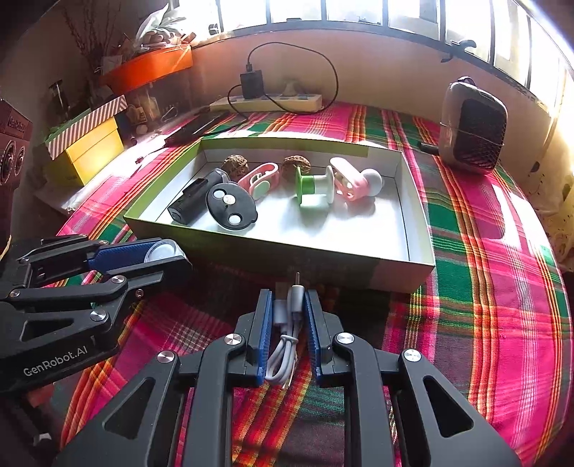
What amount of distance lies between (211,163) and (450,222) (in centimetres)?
29.0

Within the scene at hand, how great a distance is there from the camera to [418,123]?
1.211 ft

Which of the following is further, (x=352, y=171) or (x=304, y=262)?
(x=352, y=171)

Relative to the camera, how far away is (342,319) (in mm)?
130

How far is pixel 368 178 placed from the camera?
0.188 metres

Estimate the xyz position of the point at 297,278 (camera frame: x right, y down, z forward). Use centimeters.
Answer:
(0.8, 2.3, 13.7)

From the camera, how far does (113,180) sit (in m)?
0.293

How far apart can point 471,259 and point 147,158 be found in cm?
47.9

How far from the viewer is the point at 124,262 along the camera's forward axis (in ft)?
0.380

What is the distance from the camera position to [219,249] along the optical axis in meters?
0.148

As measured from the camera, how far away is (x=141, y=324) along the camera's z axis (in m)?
0.132

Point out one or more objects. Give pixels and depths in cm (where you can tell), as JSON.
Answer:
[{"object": "coiled white USB cable", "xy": [287, 323]}, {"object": "box", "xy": [405, 273], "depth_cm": 11.8}]

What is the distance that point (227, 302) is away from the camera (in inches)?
5.64

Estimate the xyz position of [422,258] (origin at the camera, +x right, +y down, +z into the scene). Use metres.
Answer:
(0.092, 0.012, 0.128)

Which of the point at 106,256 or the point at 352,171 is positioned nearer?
the point at 106,256

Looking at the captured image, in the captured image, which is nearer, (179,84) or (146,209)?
(146,209)

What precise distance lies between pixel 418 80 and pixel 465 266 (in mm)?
459

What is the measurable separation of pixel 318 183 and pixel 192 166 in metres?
0.159
